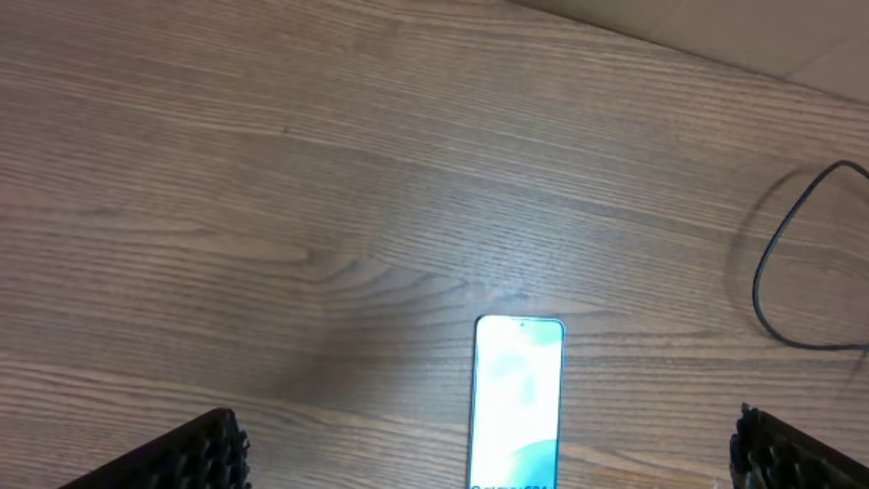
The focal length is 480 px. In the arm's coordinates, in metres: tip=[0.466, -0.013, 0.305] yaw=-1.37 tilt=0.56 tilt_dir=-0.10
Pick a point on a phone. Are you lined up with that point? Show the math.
Phone: pixel (518, 341)
Going straight down, the gripper lands at: (405, 336)
Gap right in the picture ≈ 0.094 m
Gap up in the picture ≈ -0.005 m
Picture right, in the arm's axes = (cos(yaw), sin(yaw)) = (cos(-1.37), sin(-1.37)) = (0.199, -0.980)
Picture up, in the arm's axes = (-sin(yaw), cos(yaw)) = (0.980, 0.199)
Move = gap right · picture right + gap up · picture up = 0.094 · (0.199, -0.980) + (-0.005) · (0.980, 0.199) = (0.014, -0.093) m
Goal = tip + move = (0.466, -0.013) + (0.014, -0.093) = (0.480, -0.106) m
Length of the move = √(0.014² + (-0.093)²) = 0.094 m
Lined up (within 0.02 m)? 0.094 ≥ 0.02, so no
